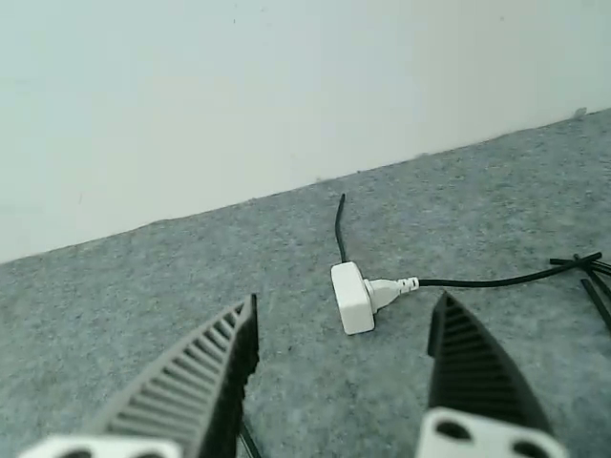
1. How far do you reckon pixel (392, 72) is from pixel (237, 65)?
1: 46.6 centimetres 2: 26.8 centimetres 3: 8.8 centimetres 4: 15.4 centimetres
4
2. How far do you reckon the pale wall at (287, 85) is from pixel (602, 325)?
1: 32.3 centimetres 2: 5.8 centimetres 3: 10.2 centimetres 4: 18.2 centimetres
1
3. How far do you reckon pixel (172, 245) is from pixel (548, 299)?
1: 32.7 centimetres 2: 57.8 centimetres 3: 18.5 centimetres
1
4. How far do you reckon pixel (561, 289) is from pixel (527, 151)?
1: 20.6 centimetres 2: 13.7 centimetres 3: 47.0 centimetres 4: 31.1 centimetres
1
5. the depth at the pale wall at (287, 85)?
1: 94.8 centimetres 2: 42.1 centimetres 3: 63.2 centimetres
2
6. what is distance of pixel (527, 151) to the camera
1: 92.7 centimetres 2: 190.1 centimetres 3: 45.2 centimetres
3
7. i need the depth for pixel (172, 245)
1: 42.8 centimetres 2: 60.2 centimetres
1
8. I'd like to know which is nearer the camera: pixel (561, 289) or pixel (392, 72).
1: pixel (561, 289) 2: pixel (392, 72)
1
